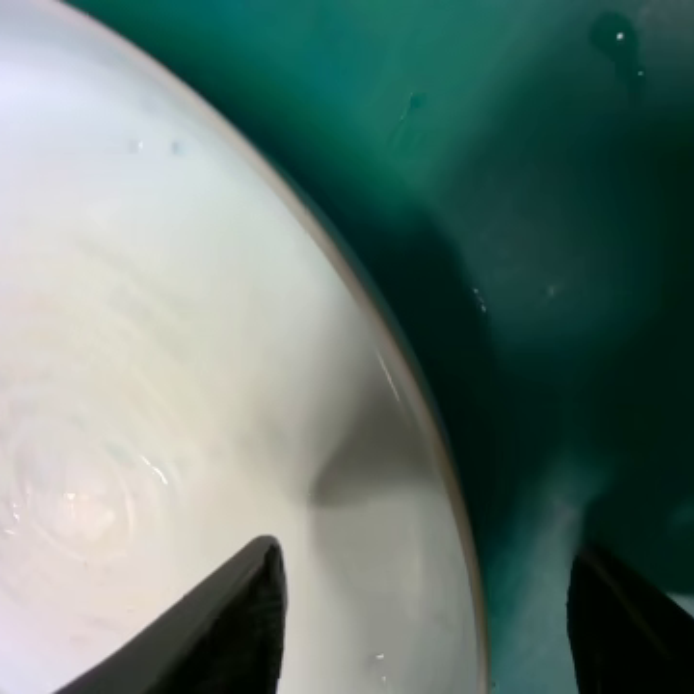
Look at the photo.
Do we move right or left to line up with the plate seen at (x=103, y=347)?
Left.
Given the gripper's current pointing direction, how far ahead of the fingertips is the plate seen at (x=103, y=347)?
3.2 centimeters.
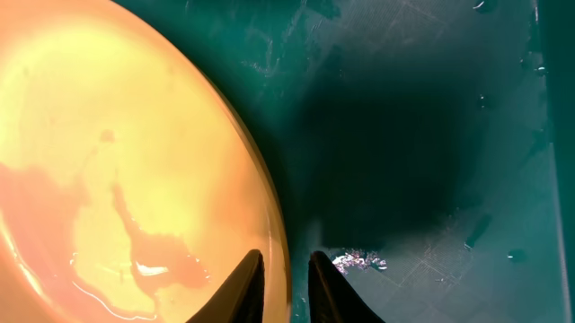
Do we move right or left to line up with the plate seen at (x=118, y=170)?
Left.
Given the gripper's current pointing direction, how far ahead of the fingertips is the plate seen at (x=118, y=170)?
3.2 centimeters.
